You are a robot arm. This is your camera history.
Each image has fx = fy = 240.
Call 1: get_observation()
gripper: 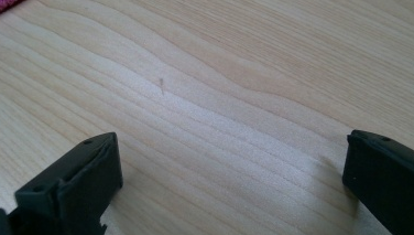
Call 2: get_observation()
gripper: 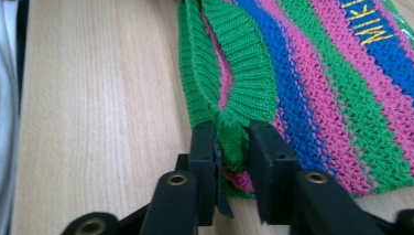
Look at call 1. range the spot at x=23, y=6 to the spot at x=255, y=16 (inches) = 5.6
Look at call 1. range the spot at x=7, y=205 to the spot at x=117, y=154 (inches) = 2.1
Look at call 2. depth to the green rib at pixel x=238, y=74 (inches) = 5.0
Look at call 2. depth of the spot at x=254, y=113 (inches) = 4.4
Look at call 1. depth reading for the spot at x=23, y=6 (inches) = 5.9
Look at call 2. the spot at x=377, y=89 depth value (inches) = 4.4
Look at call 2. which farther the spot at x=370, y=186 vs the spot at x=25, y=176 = spot at x=25, y=176
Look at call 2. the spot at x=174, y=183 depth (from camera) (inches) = 2.6
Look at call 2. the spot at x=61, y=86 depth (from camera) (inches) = 5.6
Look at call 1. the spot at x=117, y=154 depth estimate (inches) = 3.2
